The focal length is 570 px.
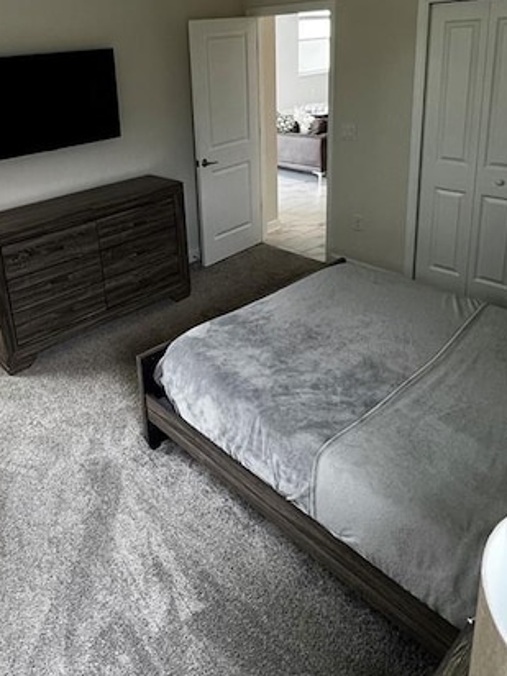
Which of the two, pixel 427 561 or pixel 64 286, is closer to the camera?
pixel 427 561

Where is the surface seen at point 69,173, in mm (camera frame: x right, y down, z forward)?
(-1263, -1139, 3670)

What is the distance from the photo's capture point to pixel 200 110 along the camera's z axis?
4.14 m

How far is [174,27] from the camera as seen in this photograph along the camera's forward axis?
387 centimetres

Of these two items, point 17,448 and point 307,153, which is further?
point 307,153

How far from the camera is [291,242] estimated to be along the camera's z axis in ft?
16.9

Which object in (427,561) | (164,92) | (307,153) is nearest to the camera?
(427,561)

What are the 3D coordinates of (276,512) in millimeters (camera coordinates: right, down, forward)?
(61, 580, 2254)

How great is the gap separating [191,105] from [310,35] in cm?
493

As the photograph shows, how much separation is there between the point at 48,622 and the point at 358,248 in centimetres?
328

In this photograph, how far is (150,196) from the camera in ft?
12.0

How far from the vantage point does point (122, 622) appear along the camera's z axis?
6.97 feet

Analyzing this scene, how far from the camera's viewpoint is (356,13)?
3684mm

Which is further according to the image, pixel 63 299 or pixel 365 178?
pixel 365 178

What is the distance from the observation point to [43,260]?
3.26 m

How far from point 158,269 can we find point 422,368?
6.74ft

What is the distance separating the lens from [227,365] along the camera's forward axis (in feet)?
8.06

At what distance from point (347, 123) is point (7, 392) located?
2945 millimetres

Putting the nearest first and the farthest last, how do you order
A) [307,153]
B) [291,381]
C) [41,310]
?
1. [291,381]
2. [41,310]
3. [307,153]

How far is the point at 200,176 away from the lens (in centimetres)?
437

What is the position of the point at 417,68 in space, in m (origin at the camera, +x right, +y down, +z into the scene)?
(1.06, -1.76, 3.58)

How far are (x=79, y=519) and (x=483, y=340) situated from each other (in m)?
1.82

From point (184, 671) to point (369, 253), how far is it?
3.16m
